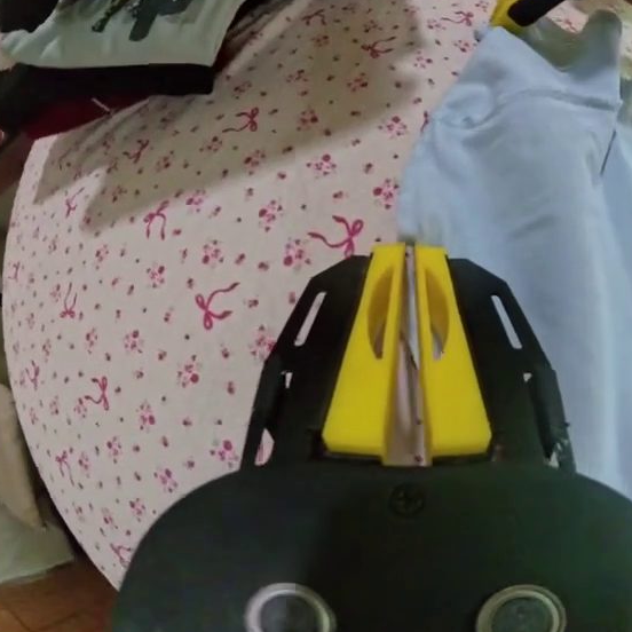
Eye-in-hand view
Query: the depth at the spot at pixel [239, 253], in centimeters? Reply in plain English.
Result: The camera is separated from the spot at pixel [239, 253] by 21.2 centimeters.
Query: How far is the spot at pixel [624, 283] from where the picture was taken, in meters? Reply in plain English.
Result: The spot at pixel [624, 283] is at a depth of 0.136 meters.
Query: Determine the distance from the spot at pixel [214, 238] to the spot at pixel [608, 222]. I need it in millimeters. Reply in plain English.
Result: The Euclidean distance from the spot at pixel [214, 238] to the spot at pixel [608, 222] measures 269 millimeters.
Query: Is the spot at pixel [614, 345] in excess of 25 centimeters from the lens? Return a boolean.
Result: false
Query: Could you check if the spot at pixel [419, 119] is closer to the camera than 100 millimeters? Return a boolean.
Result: false
